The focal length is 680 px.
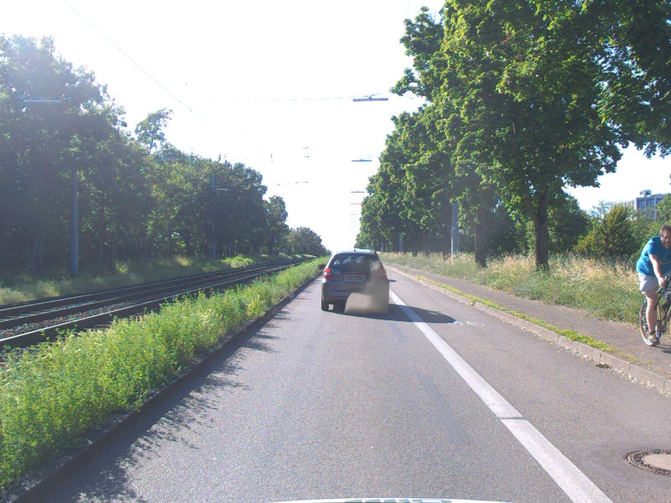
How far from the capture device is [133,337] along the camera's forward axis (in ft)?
26.0

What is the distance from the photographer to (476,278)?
2793 centimetres

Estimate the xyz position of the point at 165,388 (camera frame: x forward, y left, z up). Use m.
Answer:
(6.93, 1.72, -1.32)

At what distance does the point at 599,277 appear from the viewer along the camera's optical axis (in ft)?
54.5

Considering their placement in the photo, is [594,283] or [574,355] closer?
[574,355]

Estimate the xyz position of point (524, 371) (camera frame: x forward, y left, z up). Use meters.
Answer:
(8.74, -2.47, -1.49)

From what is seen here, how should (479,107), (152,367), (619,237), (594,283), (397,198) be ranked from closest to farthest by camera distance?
1. (152,367)
2. (594,283)
3. (479,107)
4. (397,198)
5. (619,237)

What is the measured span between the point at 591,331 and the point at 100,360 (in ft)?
27.0

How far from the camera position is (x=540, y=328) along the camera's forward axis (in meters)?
13.1

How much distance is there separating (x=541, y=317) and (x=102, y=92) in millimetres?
34443

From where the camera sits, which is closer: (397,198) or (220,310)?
(220,310)

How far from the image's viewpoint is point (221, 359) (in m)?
9.48

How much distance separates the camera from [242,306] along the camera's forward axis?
494 inches

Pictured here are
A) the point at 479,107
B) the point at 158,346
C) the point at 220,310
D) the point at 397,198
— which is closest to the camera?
the point at 158,346

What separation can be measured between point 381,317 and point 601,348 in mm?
6303

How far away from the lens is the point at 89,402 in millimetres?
5008

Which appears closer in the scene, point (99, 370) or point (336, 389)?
point (99, 370)

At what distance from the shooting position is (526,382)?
26.1ft

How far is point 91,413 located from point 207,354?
406cm

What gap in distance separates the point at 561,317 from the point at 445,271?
2330 centimetres

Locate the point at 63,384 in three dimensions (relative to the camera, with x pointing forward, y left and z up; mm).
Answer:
(5367, 2111, -985)

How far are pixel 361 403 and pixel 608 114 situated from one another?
26.5ft

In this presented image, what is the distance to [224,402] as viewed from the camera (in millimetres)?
6952
